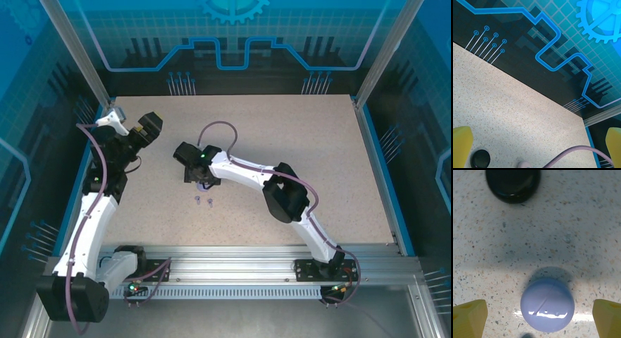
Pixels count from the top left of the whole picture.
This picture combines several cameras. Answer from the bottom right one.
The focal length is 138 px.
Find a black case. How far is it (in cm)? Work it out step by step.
Pixel: (512, 182)
Edges: (489, 186), (537, 186)
Size in the image = 537 - 489 = 48 px
Physical size ≈ 4.2 cm
Depth = focal length × physical size / size in the image = 138 × 4.2 / 48 = 12.1 cm
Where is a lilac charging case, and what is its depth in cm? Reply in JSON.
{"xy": [547, 305], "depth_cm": 11.8}
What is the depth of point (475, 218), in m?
0.140
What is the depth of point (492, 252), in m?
0.141
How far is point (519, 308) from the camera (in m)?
0.143
